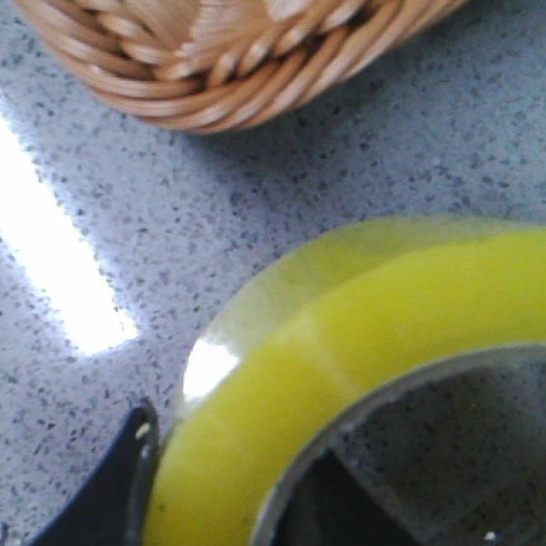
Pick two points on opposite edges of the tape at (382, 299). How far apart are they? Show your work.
True span: about 5.8 cm
Opposite edges: (148, 510), (533, 228)
Span in pixels = sqrt((533 - 148)^2 + (510 - 228)^2) = 477 px
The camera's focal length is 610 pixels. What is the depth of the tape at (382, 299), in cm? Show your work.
Depth = focal length * true span / span in pixels = 610 * 5.8 / 477 = 7.4 cm
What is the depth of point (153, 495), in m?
0.078
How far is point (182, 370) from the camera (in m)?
0.177
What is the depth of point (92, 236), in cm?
17.6
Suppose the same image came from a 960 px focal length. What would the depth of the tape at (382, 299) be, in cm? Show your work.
Depth = focal length * true span / span in pixels = 960 * 5.8 / 477 = 11.7 cm
